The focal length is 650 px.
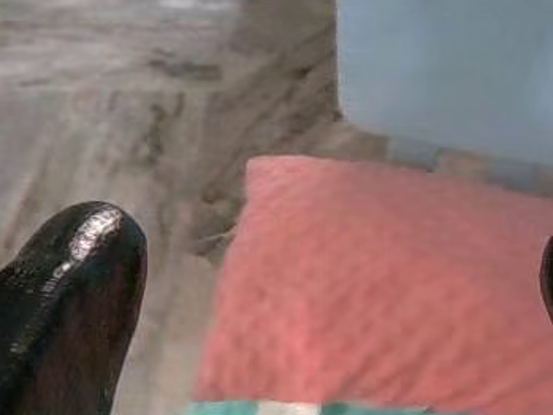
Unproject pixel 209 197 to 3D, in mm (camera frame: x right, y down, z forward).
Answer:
(-125, -19, 1238)

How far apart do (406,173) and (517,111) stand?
11.4cm

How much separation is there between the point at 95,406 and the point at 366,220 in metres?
0.462

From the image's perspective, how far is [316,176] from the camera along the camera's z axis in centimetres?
59.9

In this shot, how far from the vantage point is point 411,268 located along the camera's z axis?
499 mm

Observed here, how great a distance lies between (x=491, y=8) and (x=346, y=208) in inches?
8.23

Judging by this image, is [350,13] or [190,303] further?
[190,303]

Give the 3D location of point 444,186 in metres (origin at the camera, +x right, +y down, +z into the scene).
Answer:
(0.150, -0.019, 0.570)

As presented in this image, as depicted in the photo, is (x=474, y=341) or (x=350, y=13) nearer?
(x=474, y=341)

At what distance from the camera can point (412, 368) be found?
47.5 centimetres

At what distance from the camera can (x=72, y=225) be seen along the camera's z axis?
0.094 metres

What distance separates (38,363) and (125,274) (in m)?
0.030

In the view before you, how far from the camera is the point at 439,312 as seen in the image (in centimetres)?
47.9

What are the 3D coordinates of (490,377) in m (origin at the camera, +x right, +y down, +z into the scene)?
(0.154, 0.123, 0.460)

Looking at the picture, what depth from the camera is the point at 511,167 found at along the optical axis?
609 millimetres

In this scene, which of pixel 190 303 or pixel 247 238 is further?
pixel 190 303

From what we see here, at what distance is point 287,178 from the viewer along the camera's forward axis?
0.607m

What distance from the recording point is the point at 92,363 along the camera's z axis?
0.083 m

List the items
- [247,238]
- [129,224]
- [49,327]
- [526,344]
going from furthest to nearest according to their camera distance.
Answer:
[247,238] → [526,344] → [129,224] → [49,327]

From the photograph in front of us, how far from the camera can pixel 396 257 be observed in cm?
50.7

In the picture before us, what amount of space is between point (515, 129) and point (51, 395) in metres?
0.577

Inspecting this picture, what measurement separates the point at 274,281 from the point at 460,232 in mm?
155

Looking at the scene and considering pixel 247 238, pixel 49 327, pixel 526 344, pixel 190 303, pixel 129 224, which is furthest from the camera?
pixel 190 303
